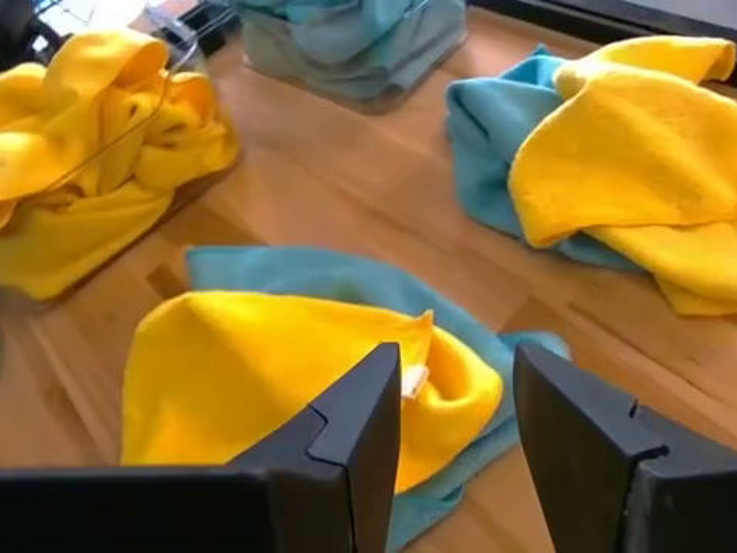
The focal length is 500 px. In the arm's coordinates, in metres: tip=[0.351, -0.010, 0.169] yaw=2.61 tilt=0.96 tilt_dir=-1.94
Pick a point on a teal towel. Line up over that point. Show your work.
Teal towel: pixel (306, 271)
Spot straight below the gripper: (519, 501)
Gap right in the picture ≈ -0.124 m
Gap up in the picture ≈ 0.143 m
Picture right, in the arm's axes = (cos(yaw), sin(yaw)) = (cos(2.61), sin(2.61)) = (-0.862, 0.507)
Picture up, in the arm's axes = (-sin(yaw), cos(yaw)) = (-0.507, -0.862)
Move = gap right × picture right + gap up × picture up = -0.124 × (-0.862, 0.507) + 0.143 × (-0.507, -0.862) = (0.034, -0.186) m
New position = tip + move = (0.351, -0.010) + (0.034, -0.186) = (0.385, -0.196) m
Distance to move = √(0.034² + (-0.186)²) = 0.189 m
Already lined up (within 0.02 m)? 0.189 ≥ 0.02, so no
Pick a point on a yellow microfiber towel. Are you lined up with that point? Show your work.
Yellow microfiber towel: pixel (637, 171)
Spot straight below the gripper: (519, 501)
Gap right in the picture ≈ 0.090 m
Gap up in the picture ≈ 0.167 m
Picture right, in the arm's axes = (cos(yaw), sin(yaw)) = (cos(2.61), sin(2.61)) = (-0.862, 0.507)
Picture up, in the arm's axes = (-sin(yaw), cos(yaw)) = (-0.507, -0.862)
Move = gap right × picture right + gap up × picture up = 0.090 × (-0.862, 0.507) + 0.167 × (-0.507, -0.862) = (-0.162, -0.098) m
New position = tip + move = (0.351, -0.010) + (-0.162, -0.098) = (0.189, -0.108) m
Distance to move = √((-0.162)² + (-0.098)²) = 0.189 m
Lined up (within 0.02 m)? 0.189 ≥ 0.02, so no
